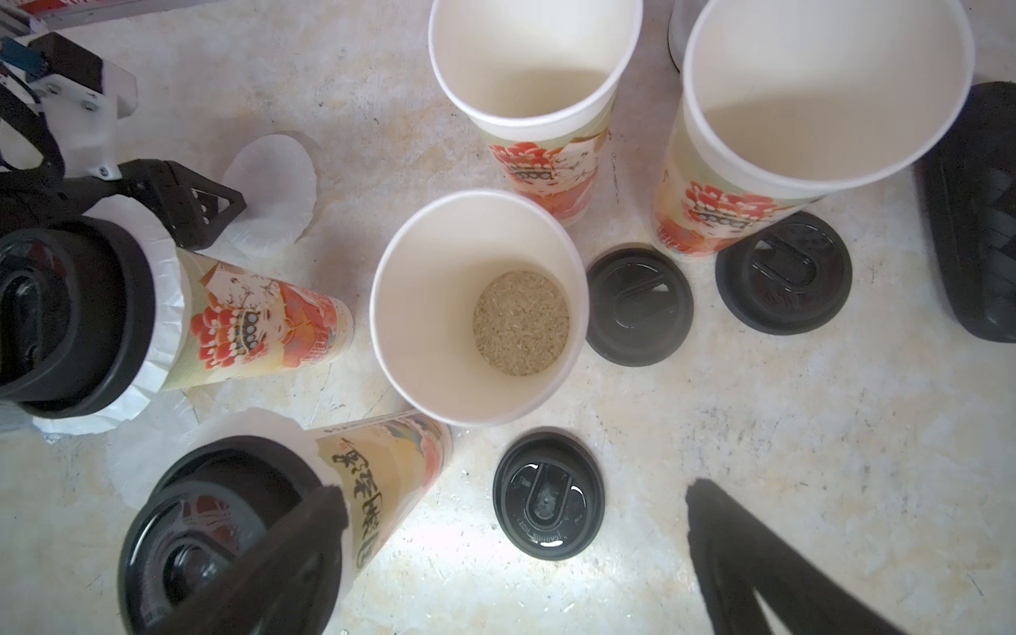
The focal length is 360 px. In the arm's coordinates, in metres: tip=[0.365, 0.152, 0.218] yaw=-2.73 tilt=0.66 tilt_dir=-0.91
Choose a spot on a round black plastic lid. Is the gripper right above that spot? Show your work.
Round black plastic lid: pixel (548, 481)
Going straight down, the gripper lands at: (559, 423)
Error right in the picture ≈ -0.008 m
Error up in the picture ≈ -0.039 m
Picture right, in the arm's axes = (cos(yaw), sin(yaw)) = (cos(-2.73), sin(-2.73)) = (-0.916, -0.400)
Picture up, in the arm's axes = (-sin(yaw), cos(yaw)) = (0.400, -0.916)
Move = error right · picture right + error up · picture up = -0.008 · (-0.916, -0.400) + (-0.039) · (0.400, -0.916) = (-0.008, 0.039) m
Target = tip + move = (0.365, 0.152) + (-0.008, 0.039) = (0.357, 0.191) m
Length of the move = √((-0.008)² + 0.039²) = 0.040 m
Lined up (within 0.02 m)? 0.040 ≥ 0.02, so no
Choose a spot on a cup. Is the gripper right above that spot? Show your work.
Cup: pixel (827, 89)
Going straight down, the gripper lands at: (559, 423)
Error right in the picture ≈ 0.118 m
Error up in the picture ≈ 0.142 m
Picture right, in the arm's axes = (cos(yaw), sin(yaw)) = (cos(-2.73), sin(-2.73)) = (-0.916, -0.400)
Picture up, in the arm's axes = (-sin(yaw), cos(yaw)) = (0.400, -0.916)
Move = error right · picture right + error up · picture up = 0.118 · (-0.916, -0.400) + 0.142 · (0.400, -0.916) = (-0.051, -0.177) m
Target = tip + move = (0.365, 0.152) + (-0.051, -0.177) = (0.314, -0.025) m
Length of the move = √((-0.051)² + (-0.177)²) = 0.184 m
Lined up (within 0.02 m)? 0.184 ≥ 0.02, so no
